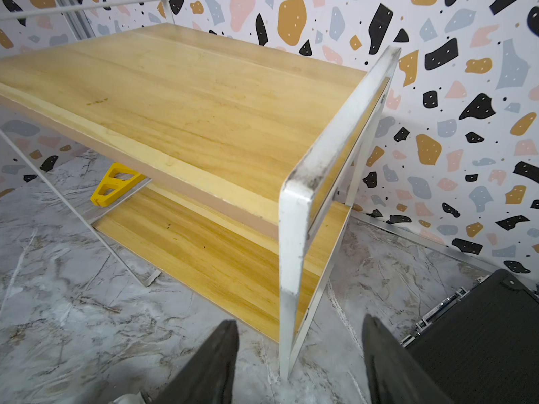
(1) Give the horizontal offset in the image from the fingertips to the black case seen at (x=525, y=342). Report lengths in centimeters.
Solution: Something like 32.4 centimeters to the right.
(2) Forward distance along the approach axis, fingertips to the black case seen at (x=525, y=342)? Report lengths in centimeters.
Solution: 14.7 centimeters along the approach axis.
